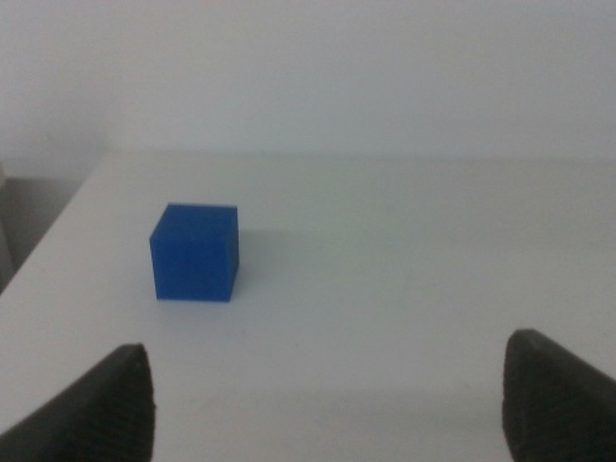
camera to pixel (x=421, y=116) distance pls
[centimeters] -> 62.6 cm
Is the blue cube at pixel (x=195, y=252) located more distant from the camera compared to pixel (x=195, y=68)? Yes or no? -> No
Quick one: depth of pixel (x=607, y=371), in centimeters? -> 35.7 cm
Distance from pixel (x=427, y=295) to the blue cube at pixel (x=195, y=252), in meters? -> 0.171 m
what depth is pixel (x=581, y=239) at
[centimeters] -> 49.8 cm
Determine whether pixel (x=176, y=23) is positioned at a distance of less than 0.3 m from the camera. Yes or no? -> No
